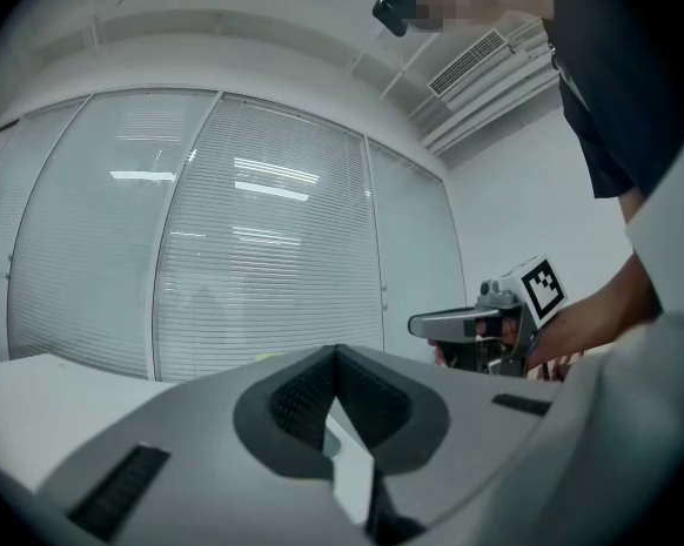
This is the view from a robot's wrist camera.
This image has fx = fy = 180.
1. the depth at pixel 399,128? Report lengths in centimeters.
Pixel 399,128 sits about 115.9 cm away.
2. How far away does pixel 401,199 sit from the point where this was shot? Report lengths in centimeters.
The depth is 98.1 cm.
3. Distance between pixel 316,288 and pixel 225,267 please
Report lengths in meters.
~0.347 m
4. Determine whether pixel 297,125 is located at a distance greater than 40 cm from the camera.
Yes
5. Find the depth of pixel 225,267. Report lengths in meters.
Roughly 0.539 m.
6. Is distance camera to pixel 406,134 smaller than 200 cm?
Yes
